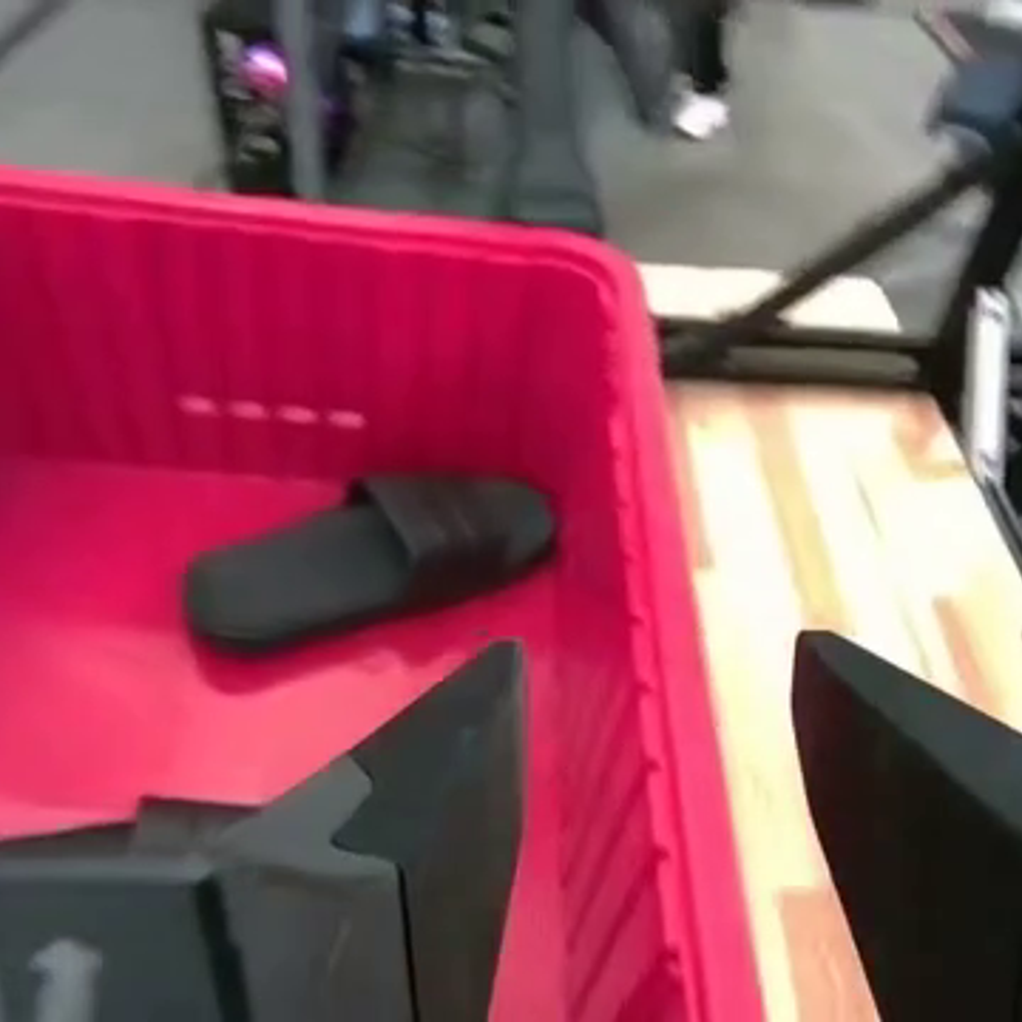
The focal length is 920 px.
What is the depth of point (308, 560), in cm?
57.3
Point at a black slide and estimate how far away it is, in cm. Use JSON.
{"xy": [430, 537], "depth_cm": 56.1}
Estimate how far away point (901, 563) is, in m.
0.680
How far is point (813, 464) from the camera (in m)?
0.750
